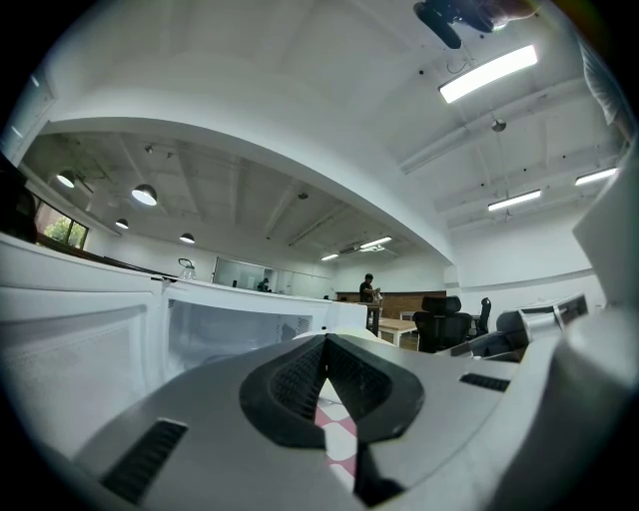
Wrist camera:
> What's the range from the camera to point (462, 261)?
The camera is 321.6 centimetres from point (462, 261).
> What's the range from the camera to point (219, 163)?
The camera is 266.9 centimetres from point (219, 163).
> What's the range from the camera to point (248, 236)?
The camera is 547.0 centimetres from point (248, 236).
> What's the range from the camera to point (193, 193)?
The camera is 353.4 centimetres from point (193, 193).
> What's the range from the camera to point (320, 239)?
The camera is 588.5 centimetres from point (320, 239).
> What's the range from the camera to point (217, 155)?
The camera is 244.7 centimetres from point (217, 155).
